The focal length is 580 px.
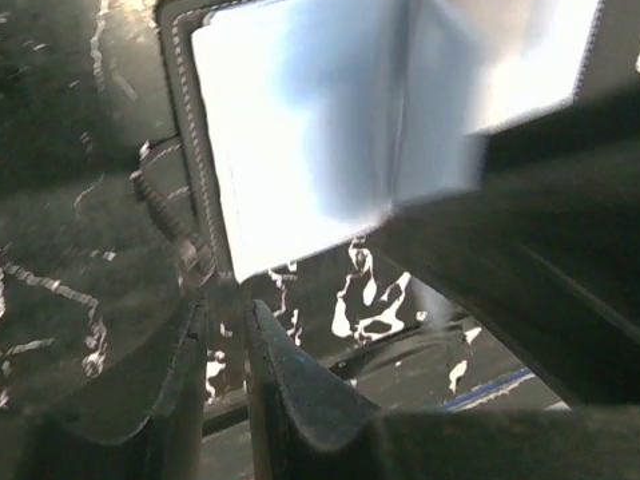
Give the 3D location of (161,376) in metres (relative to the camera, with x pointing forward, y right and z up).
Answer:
(0.090, -0.026, -0.022)

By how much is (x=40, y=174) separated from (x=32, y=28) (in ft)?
0.14

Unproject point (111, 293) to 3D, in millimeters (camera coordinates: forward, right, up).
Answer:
(203, -76, -20)

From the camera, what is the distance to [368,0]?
0.580ft

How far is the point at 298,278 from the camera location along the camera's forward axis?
24.3 centimetres

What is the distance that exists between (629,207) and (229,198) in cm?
12.0

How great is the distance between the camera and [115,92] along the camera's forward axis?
0.527 ft

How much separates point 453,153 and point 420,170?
13 millimetres

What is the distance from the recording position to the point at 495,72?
0.21m

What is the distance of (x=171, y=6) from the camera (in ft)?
0.50

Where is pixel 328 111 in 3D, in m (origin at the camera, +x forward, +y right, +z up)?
(0.192, 0.002, 0.042)

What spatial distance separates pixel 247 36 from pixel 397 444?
0.15m

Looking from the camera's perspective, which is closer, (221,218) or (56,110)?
(56,110)

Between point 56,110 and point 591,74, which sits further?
point 591,74

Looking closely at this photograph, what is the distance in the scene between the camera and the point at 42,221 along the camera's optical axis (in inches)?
6.81

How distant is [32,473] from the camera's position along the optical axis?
35mm

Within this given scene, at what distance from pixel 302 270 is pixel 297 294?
0.01m

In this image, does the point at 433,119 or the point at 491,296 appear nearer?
the point at 491,296

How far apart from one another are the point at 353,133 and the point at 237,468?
207mm

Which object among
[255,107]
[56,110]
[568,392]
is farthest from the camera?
[255,107]

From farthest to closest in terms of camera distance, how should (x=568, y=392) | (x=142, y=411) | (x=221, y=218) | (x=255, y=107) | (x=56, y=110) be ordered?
(x=221, y=218) → (x=255, y=107) → (x=56, y=110) → (x=568, y=392) → (x=142, y=411)

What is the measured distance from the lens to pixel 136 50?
157mm

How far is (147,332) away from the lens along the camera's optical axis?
222 millimetres
